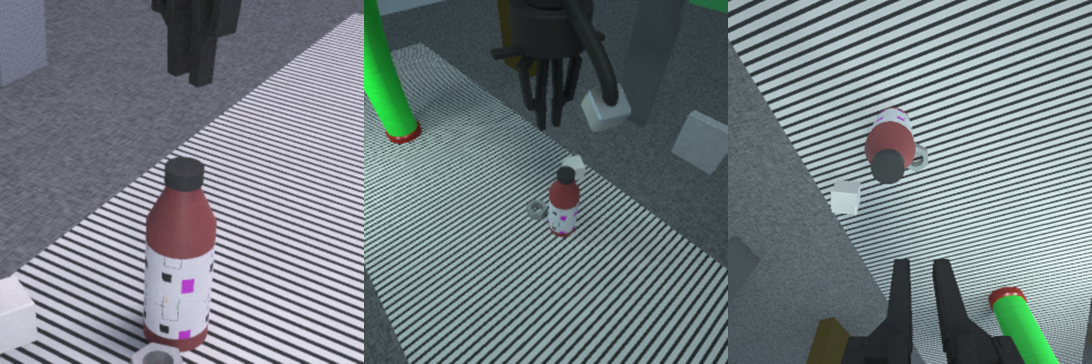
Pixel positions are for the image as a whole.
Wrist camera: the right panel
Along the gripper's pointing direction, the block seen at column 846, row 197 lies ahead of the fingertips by 207 mm.
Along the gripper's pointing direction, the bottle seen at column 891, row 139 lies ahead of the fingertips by 115 mm.
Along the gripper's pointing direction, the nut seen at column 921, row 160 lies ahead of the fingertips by 239 mm.
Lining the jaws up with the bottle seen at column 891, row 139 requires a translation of 21 mm to the left and 40 mm up.
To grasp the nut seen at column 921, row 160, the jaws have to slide right.
